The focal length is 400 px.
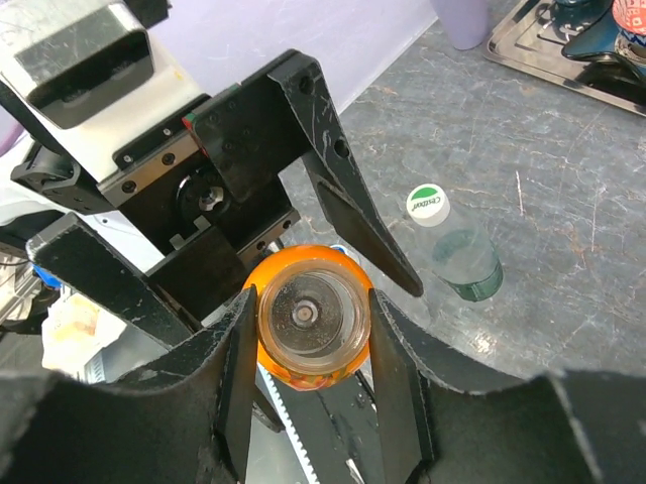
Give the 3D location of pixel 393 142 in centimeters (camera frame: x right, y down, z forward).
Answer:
(12.1, -16.8, 66.0)

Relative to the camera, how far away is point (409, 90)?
0.690 meters

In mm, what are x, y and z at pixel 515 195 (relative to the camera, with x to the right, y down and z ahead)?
(254, -62, 513)

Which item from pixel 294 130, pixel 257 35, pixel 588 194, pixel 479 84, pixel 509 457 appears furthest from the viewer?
pixel 257 35

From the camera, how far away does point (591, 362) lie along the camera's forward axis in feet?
1.311

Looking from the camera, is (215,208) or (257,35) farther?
(257,35)

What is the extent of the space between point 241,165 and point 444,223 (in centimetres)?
19.3

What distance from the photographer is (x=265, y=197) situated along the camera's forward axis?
223 millimetres

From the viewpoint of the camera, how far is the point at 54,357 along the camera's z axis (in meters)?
0.772

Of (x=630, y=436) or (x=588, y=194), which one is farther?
(x=588, y=194)

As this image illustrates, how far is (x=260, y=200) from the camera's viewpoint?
22.2 cm

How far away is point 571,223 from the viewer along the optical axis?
463mm

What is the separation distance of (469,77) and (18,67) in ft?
2.135

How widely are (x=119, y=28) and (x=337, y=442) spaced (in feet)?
1.655

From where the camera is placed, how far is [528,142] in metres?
0.533

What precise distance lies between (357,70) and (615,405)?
84.8 cm

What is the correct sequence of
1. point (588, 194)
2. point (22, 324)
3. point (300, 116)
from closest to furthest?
point (300, 116), point (588, 194), point (22, 324)

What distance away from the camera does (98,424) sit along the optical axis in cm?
3.1

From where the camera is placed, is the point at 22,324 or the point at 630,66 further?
the point at 22,324

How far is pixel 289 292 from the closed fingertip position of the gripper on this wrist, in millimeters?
12

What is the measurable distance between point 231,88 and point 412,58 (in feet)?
2.113

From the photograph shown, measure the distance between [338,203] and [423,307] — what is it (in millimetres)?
354

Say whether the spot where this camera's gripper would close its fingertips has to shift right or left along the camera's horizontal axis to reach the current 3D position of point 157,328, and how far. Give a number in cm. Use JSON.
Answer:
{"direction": "left", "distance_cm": 6.9}

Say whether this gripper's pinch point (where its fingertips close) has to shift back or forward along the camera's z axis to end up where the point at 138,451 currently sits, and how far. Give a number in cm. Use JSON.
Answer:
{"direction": "back", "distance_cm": 11.4}

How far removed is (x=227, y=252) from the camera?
20.8 cm

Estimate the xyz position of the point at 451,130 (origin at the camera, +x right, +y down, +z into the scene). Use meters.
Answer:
(0.202, -0.174, 0.608)

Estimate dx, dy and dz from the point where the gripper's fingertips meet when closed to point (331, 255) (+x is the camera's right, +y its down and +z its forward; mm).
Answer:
(6, -15, 15)
